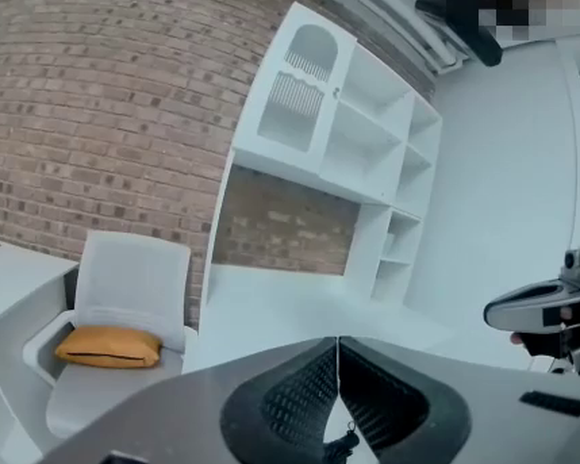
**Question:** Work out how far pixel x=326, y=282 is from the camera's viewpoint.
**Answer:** Approx. 1040 mm.

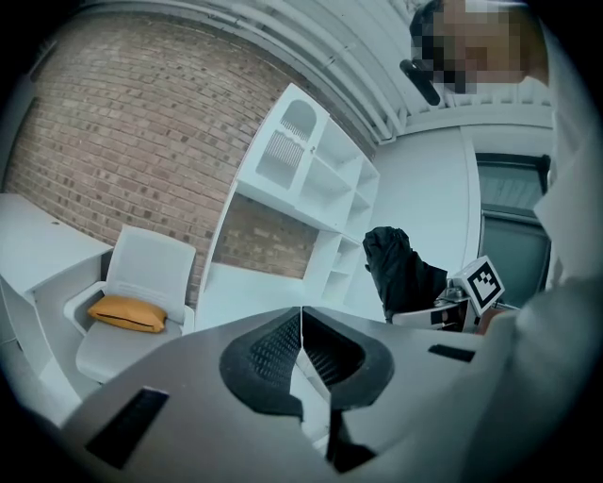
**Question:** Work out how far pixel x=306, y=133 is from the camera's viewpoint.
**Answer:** Approx. 668 mm.

